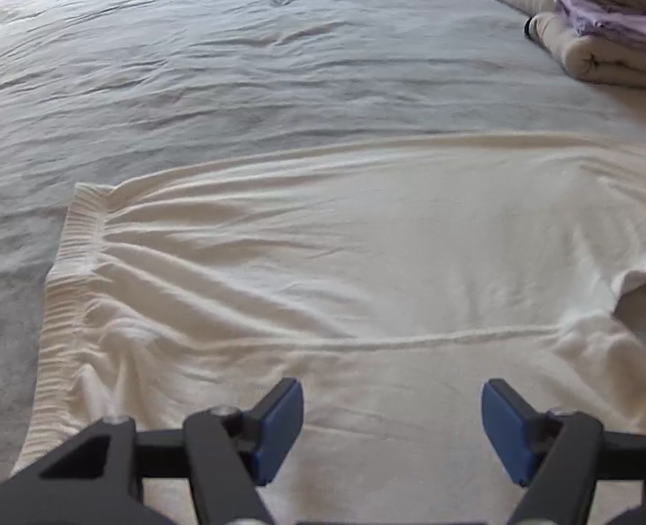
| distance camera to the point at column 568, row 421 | 8.9 centimeters |
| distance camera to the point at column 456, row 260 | 24.0 centimeters |
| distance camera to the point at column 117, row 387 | 17.2 centimeters |
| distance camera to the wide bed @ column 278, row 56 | 51.5 centimeters |
